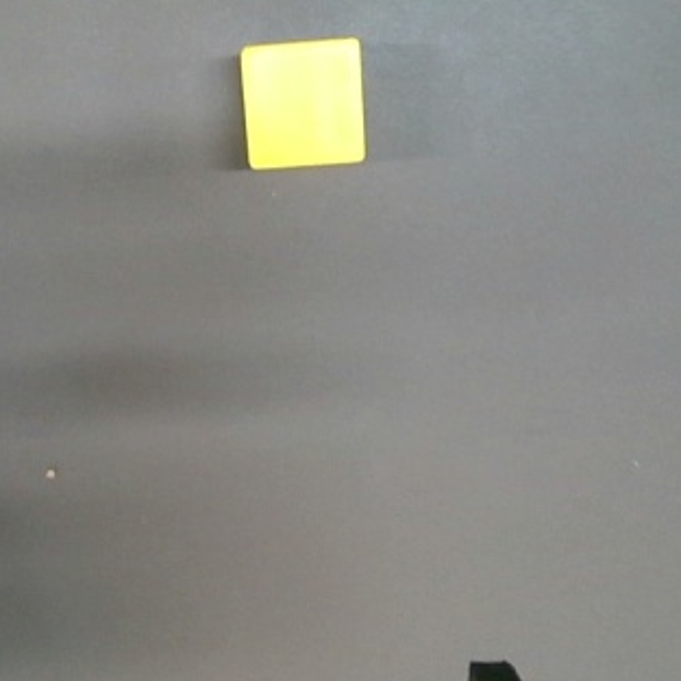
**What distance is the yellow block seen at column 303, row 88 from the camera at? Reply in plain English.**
The yellow block seen at column 303, row 88 lies at roughly 34.7 cm from the camera.

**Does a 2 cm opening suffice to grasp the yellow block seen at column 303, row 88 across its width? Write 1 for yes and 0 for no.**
0

